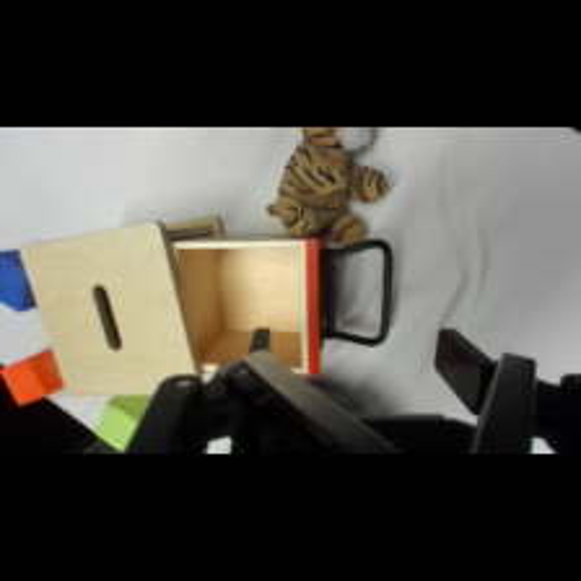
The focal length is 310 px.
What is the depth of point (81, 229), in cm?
40.0
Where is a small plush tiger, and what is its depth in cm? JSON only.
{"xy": [320, 180], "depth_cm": 26.7}
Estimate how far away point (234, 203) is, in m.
0.343
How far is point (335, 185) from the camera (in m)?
0.268
